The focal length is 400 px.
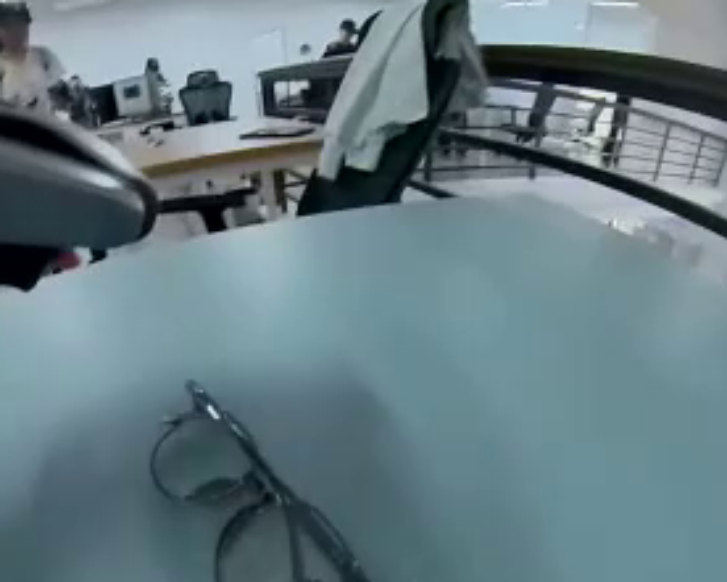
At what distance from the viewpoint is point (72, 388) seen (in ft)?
0.78

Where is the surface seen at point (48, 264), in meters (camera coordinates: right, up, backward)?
(-0.132, 0.018, -0.148)

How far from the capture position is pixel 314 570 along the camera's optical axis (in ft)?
0.44

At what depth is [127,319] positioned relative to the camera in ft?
1.03

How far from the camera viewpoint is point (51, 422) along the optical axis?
8.23 inches

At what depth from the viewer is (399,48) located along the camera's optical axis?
76.3 cm

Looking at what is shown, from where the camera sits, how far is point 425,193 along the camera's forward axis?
1.23 metres

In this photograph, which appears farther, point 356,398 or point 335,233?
point 335,233

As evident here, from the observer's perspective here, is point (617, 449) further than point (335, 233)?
No

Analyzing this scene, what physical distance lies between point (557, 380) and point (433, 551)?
151 mm

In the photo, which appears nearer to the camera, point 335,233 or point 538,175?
point 335,233

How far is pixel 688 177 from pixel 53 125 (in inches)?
247.90

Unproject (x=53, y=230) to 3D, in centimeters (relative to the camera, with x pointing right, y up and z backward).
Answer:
(-11.2, 2.8, -12.9)

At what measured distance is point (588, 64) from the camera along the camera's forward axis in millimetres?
688

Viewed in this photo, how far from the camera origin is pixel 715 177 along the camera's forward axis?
4315 mm

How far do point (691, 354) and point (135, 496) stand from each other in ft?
1.34

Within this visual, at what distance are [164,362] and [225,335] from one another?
0.05 m
